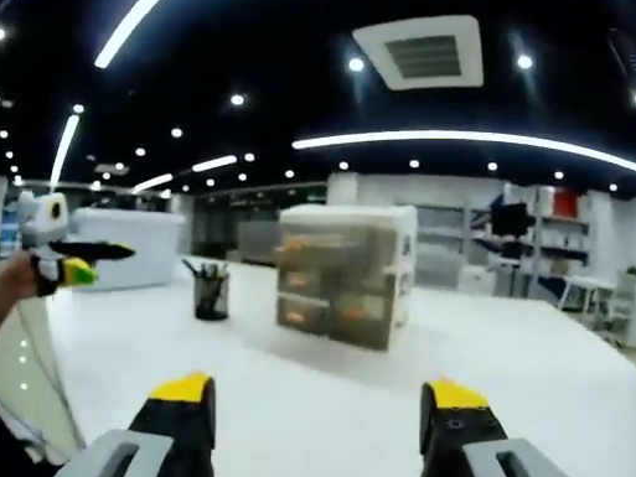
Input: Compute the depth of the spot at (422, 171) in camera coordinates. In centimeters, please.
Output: Roughly 505 cm.
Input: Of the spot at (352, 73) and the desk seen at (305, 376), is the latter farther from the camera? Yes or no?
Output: No.
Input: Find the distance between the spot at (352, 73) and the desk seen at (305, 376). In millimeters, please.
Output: Roughly 3089 mm.
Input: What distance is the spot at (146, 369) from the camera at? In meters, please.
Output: Roughly 0.26 m.
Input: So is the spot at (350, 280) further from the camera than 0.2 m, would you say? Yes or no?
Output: Yes.
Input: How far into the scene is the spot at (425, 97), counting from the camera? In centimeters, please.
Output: Roughly 276 cm.
